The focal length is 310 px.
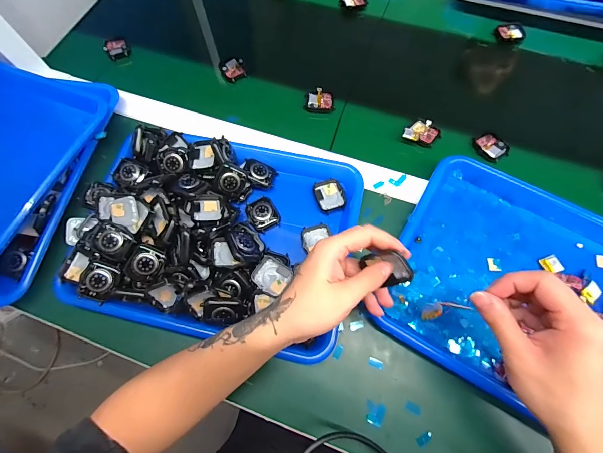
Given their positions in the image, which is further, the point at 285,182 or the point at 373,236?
the point at 285,182

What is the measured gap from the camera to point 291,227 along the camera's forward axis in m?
0.411

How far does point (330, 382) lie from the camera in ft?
1.155

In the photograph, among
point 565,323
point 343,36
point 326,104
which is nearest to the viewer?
point 565,323

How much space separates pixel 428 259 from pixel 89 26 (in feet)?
2.405

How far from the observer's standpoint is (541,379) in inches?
9.06

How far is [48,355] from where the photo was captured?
3.317 ft

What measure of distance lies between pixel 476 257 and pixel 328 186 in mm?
205

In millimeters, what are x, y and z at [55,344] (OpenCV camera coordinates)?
(-796, 381, 1021)

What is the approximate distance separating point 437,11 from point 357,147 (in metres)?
0.345

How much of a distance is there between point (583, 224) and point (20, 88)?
0.832 m

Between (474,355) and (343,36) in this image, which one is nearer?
(474,355)

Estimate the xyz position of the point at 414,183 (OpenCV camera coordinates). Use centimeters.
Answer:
(15.4, -5.8, 42.9)

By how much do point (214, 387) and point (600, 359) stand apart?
30.7 cm

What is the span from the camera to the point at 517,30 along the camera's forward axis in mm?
525

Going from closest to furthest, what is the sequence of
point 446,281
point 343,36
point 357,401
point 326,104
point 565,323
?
point 565,323, point 357,401, point 446,281, point 326,104, point 343,36

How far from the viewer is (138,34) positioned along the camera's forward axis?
2.261 ft

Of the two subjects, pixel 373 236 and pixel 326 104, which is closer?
pixel 373 236

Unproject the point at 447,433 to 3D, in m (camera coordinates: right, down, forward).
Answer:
(0.157, 0.222, 0.338)

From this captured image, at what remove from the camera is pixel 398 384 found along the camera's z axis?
1.139 feet

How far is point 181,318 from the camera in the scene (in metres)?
0.355

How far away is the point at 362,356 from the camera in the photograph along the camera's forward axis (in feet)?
1.175

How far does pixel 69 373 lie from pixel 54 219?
36.14 inches
